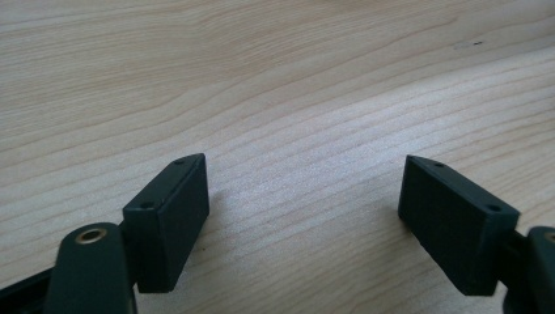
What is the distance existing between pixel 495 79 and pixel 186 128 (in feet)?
0.49

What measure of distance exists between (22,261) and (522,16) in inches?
10.34

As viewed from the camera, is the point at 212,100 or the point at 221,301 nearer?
the point at 221,301

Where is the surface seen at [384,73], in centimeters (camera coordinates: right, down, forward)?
(5.3, -4.1, 13.8)

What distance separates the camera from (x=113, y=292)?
0.155 ft

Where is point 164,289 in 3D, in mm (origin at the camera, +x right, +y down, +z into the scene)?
(-26, 31, 65)

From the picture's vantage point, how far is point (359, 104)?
129 mm

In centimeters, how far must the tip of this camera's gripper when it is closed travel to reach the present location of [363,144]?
2.9

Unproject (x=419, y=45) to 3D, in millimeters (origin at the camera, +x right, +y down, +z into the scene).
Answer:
(76, -59, 149)

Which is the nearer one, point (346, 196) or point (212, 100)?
point (346, 196)

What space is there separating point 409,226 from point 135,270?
8.6cm

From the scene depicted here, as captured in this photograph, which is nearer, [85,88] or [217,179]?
[217,179]

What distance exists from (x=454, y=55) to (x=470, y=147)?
0.183 feet

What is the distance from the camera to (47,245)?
9.8 cm

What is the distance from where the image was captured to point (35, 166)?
0.11m

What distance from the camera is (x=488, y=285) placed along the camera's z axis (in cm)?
6.3

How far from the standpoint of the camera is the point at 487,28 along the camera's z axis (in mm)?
156

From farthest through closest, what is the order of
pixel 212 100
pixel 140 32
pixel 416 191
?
pixel 140 32, pixel 212 100, pixel 416 191

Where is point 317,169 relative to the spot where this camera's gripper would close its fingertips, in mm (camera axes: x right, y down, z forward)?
(6, -2, 1)

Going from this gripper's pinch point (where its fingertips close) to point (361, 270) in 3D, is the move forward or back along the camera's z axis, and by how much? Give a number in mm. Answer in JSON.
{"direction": "back", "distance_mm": 18}

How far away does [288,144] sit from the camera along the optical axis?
119 mm

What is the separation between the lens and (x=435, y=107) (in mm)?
128

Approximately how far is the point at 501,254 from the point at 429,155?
6.4cm

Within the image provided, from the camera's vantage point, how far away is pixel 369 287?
9.2 cm

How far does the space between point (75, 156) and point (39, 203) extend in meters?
0.02

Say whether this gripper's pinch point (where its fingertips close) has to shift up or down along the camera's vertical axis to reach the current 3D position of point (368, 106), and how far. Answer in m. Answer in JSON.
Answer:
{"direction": "up", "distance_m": 0.029}

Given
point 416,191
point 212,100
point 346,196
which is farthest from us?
point 212,100
